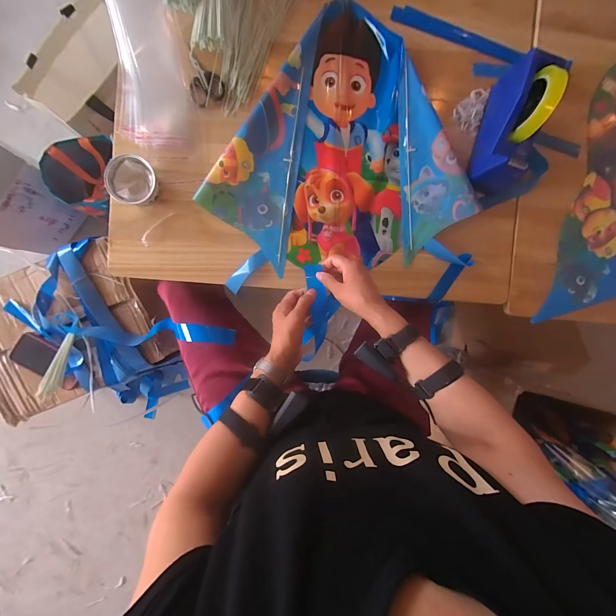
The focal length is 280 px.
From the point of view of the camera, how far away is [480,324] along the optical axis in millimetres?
988

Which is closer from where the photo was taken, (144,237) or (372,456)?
(372,456)

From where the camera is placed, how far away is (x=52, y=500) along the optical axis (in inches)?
41.62

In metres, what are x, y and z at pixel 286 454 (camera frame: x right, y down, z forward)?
(-0.025, 0.169, 0.325)

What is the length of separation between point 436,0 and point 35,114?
1304 millimetres

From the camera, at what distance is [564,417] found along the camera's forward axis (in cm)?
73.2

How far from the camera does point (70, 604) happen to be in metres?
1.141

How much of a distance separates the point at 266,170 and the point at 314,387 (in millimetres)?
458

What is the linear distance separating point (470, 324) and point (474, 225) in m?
0.543

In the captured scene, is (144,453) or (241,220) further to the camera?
(144,453)

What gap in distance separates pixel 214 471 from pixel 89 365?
0.580 m

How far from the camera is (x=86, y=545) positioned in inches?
44.79

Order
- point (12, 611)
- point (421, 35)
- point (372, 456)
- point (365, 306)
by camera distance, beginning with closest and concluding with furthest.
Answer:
point (372, 456) < point (365, 306) < point (421, 35) < point (12, 611)

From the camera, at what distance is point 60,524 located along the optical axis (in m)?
1.076

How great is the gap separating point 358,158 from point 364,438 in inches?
19.65

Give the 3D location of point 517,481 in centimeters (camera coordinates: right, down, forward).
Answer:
(21.8, 18.1, 29.3)

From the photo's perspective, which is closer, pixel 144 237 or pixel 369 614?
pixel 369 614

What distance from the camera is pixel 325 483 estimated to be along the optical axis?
0.264m

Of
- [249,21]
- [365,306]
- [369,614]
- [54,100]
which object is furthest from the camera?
[54,100]

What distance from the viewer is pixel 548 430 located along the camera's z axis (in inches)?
29.63

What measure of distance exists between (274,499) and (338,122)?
61.6 cm

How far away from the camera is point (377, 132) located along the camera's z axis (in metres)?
0.546

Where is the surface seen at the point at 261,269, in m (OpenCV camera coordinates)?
(-0.090, -0.073, 0.539)
